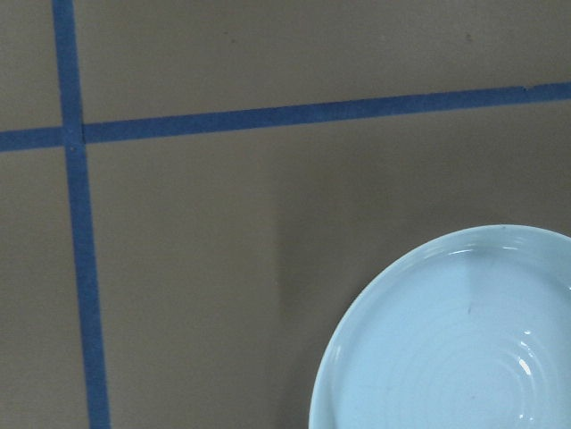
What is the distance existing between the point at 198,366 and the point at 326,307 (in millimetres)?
72

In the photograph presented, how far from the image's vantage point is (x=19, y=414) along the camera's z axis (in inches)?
8.02

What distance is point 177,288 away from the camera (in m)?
0.213

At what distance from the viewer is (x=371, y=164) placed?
224 mm

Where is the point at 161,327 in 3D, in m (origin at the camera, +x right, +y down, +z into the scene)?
(-0.062, 0.053, 0.211)

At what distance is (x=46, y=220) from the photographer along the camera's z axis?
0.682 ft

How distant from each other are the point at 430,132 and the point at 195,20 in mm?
137

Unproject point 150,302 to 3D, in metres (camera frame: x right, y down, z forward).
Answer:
(-0.068, 0.040, 0.211)

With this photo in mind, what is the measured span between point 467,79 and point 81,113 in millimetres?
205

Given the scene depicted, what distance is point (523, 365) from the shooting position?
224mm

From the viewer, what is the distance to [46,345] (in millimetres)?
206

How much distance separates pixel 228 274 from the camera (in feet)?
0.706

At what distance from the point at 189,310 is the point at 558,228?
205mm

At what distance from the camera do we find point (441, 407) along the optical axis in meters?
0.220

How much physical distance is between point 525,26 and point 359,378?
0.699 ft

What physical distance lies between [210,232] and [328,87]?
3.89 inches

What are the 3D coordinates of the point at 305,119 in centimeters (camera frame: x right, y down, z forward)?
(1.1, -5.4, 22.1)

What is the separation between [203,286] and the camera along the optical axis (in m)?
0.214
